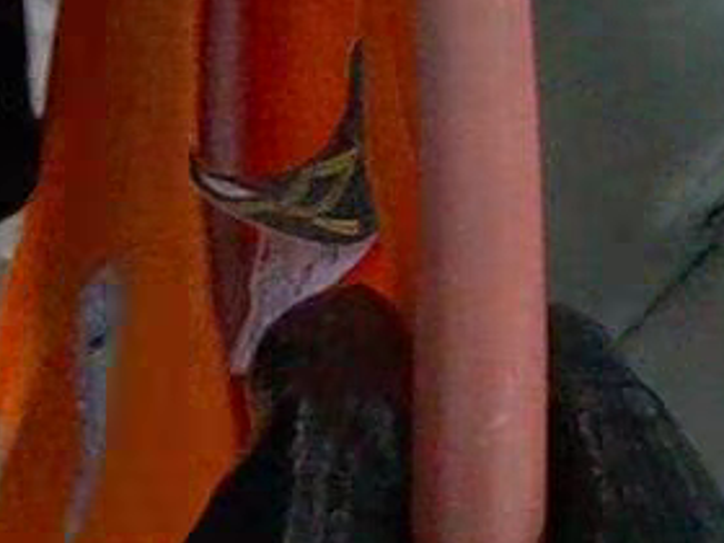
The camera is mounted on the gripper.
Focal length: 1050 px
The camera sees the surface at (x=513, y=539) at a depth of 64 millimetres.
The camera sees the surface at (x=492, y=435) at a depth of 65 millimetres.
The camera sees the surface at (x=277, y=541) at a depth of 59 millimetres.
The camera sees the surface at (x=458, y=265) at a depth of 67 millimetres.
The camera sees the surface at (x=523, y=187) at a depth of 69 millimetres.
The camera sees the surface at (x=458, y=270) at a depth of 67 millimetres.
